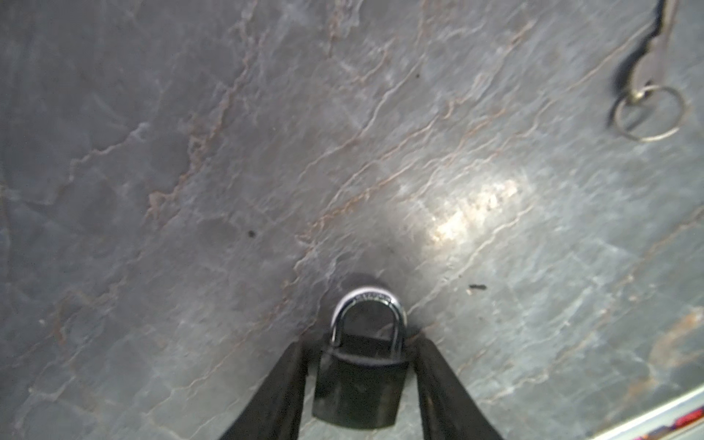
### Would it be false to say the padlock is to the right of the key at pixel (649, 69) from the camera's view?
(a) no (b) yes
(b)

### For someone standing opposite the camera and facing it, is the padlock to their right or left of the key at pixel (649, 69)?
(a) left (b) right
(b)

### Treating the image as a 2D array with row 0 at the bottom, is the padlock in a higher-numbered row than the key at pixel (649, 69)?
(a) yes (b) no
(b)

